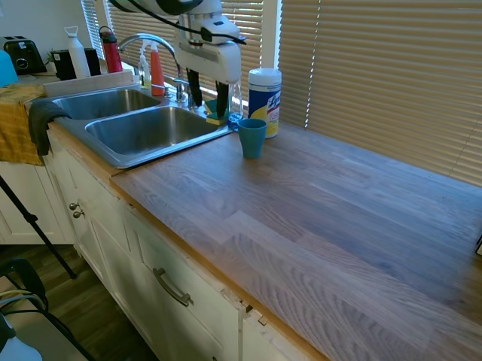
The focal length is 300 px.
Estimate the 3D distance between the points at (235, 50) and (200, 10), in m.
0.094
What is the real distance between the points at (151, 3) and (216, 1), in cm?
13.4
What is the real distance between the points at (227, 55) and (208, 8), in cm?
9.0
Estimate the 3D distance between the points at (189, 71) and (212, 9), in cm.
17.1
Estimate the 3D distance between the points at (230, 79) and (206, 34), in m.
0.092
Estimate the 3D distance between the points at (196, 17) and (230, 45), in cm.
8.1
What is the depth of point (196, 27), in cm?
56.6
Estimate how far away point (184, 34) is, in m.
0.595
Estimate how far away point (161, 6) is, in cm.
48.2
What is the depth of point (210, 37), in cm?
55.4
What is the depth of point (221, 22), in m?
0.566
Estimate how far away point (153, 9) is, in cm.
50.3
